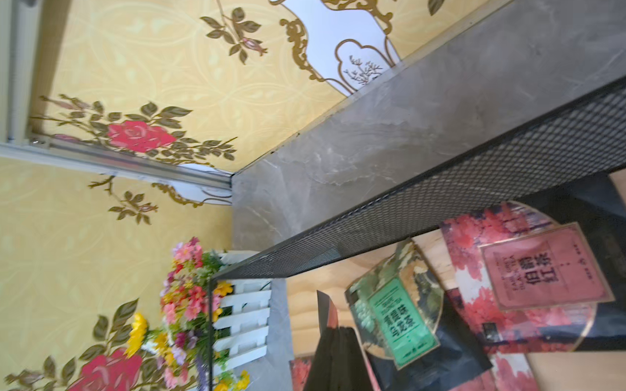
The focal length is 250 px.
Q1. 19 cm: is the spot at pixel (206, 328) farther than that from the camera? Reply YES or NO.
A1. YES

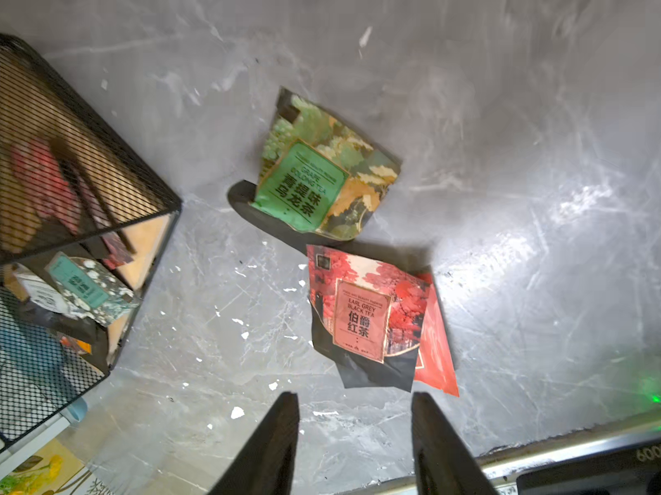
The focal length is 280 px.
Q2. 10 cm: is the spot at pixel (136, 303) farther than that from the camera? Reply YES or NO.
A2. YES

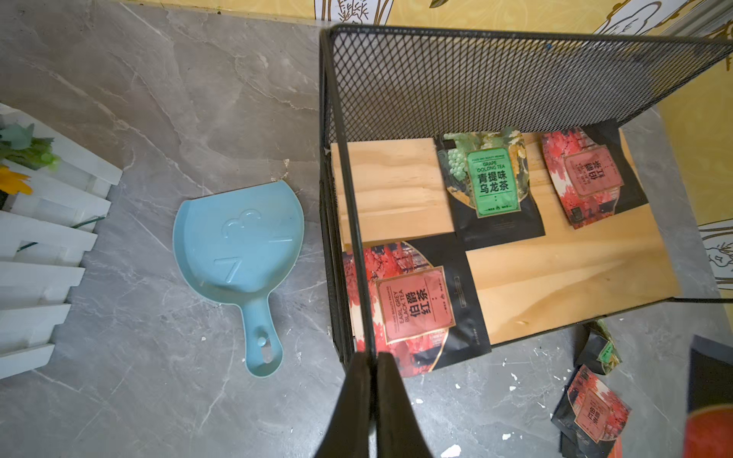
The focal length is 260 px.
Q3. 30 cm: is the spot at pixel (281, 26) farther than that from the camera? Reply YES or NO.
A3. YES

